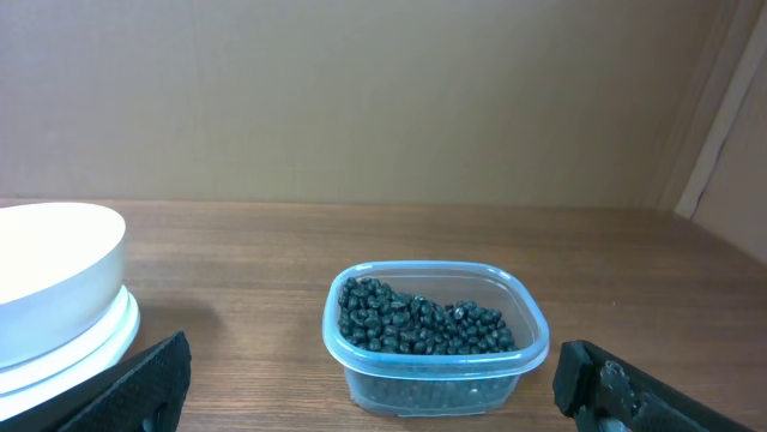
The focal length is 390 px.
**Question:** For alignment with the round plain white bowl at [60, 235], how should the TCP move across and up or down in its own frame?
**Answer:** left by 0.297 meters and down by 0.094 meters

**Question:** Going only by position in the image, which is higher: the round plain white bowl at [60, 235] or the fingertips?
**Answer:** the round plain white bowl at [60, 235]

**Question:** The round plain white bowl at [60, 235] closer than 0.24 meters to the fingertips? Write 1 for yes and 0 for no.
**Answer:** 0

